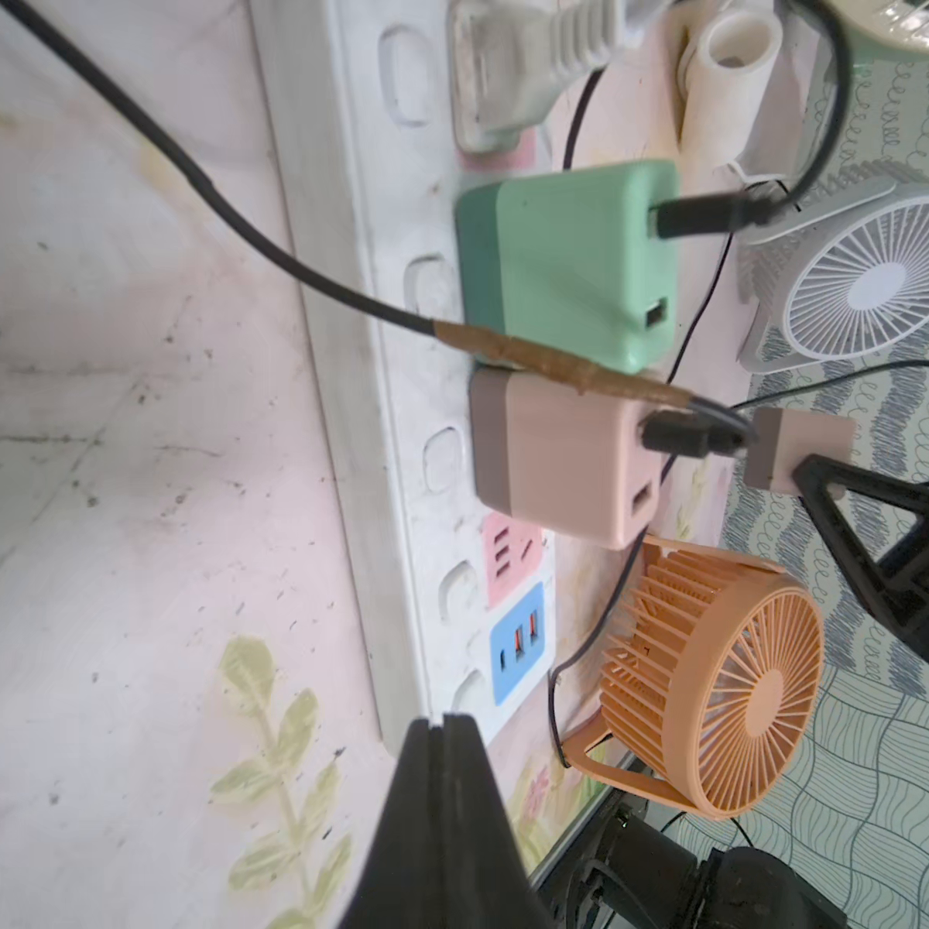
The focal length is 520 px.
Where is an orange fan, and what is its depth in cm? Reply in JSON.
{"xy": [711, 675], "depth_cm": 26.0}
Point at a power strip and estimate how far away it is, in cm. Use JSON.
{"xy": [354, 59], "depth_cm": 10.1}
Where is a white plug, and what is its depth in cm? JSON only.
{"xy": [525, 49], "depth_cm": 10.9}
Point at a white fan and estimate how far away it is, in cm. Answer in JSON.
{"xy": [855, 265], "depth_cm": 36.9}
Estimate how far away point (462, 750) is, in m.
0.083
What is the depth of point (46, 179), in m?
0.092
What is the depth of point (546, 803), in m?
0.323
